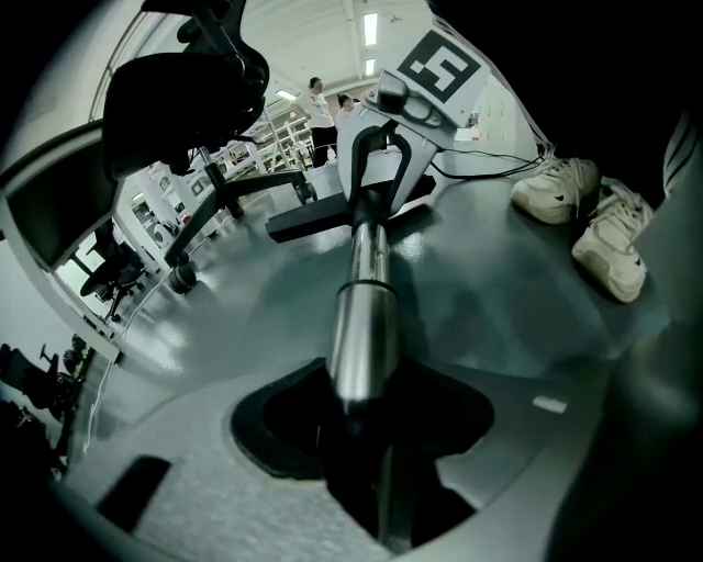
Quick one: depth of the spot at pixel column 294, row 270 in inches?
Approx. 8.8 inches

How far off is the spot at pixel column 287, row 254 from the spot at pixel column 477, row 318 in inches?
Approx. 10.6 inches

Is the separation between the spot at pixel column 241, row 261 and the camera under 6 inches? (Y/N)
N

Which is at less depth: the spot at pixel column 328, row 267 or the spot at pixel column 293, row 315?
The spot at pixel column 293, row 315

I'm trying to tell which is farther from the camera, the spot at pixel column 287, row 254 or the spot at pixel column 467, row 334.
The spot at pixel column 287, row 254

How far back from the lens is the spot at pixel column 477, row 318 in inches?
Approx. 4.6 inches

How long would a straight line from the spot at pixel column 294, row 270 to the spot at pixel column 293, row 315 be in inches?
Approx. 3.0 inches

